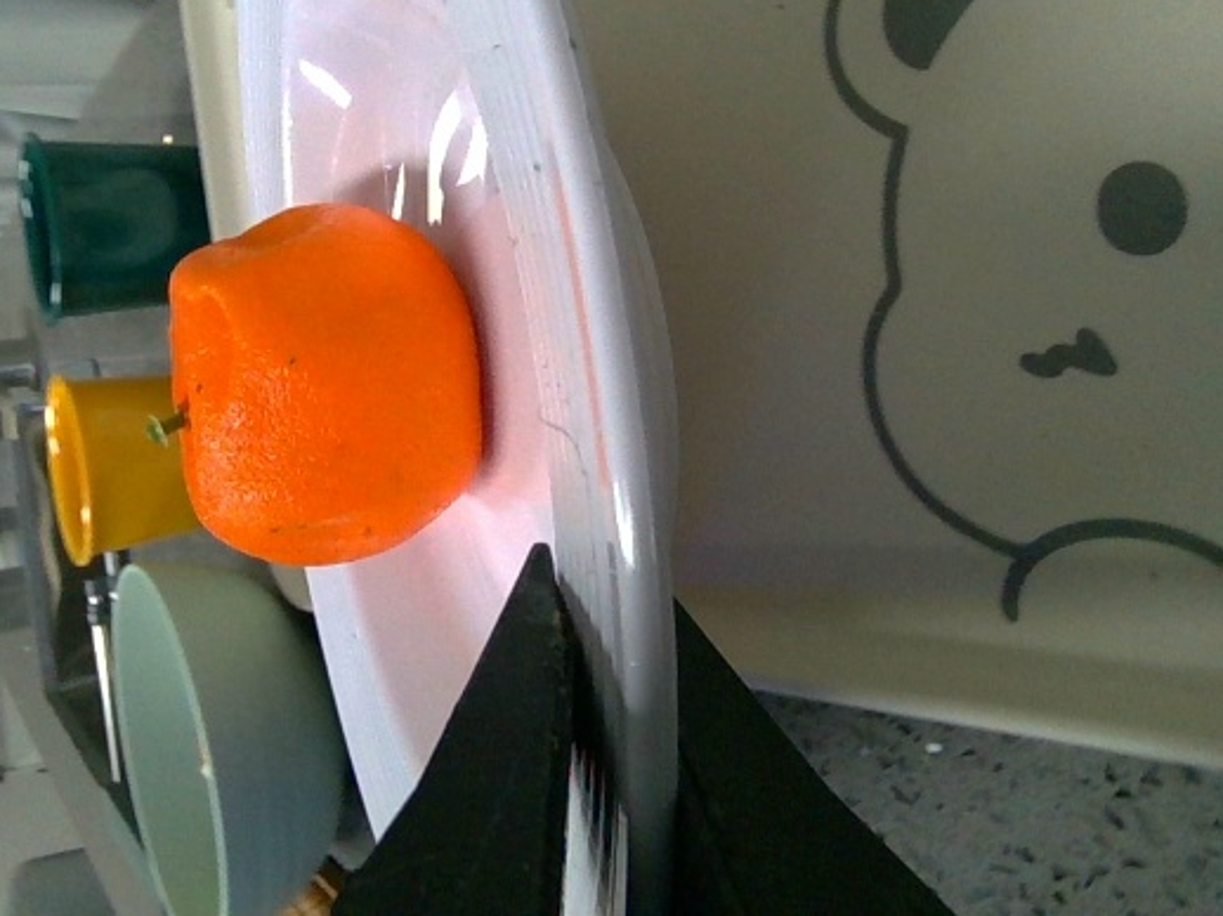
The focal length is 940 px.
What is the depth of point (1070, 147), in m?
0.110
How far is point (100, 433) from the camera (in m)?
0.351
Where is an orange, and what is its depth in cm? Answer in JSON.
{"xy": [324, 350], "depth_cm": 15.4}
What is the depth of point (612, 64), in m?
0.173
